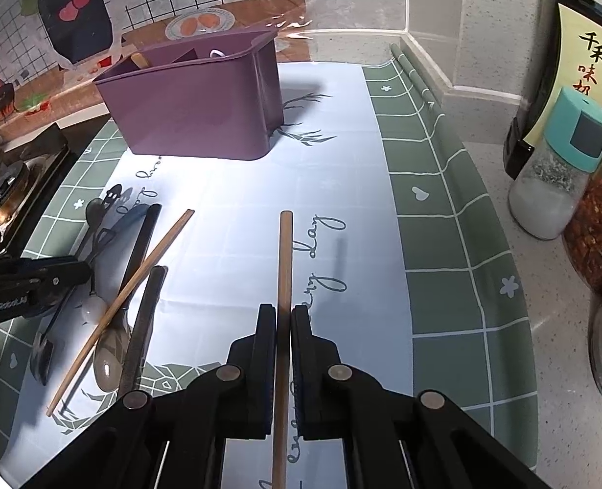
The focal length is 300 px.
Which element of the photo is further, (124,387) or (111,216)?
(111,216)

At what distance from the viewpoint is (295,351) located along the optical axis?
0.09m

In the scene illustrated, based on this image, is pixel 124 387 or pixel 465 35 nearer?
pixel 124 387

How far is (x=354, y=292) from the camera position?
188mm

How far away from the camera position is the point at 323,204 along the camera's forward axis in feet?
0.77

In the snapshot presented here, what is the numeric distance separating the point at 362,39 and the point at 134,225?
1.280 ft

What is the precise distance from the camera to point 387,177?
0.25 meters

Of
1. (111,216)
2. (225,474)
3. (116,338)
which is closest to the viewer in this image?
(225,474)

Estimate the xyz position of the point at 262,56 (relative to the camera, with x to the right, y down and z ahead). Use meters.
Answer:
(-0.031, -0.160, 0.219)

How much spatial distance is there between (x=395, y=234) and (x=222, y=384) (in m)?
0.17

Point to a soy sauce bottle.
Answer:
[578, 51]

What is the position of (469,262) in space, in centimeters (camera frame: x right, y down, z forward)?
(12.0, 1.3, 19.0)

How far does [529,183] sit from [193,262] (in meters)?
0.27

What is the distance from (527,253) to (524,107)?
0.471 ft

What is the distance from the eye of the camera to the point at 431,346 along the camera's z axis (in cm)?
16.1

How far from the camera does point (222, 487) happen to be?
0.12 m

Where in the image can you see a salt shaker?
[559, 169]

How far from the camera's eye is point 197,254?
217 millimetres

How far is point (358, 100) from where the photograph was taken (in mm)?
326
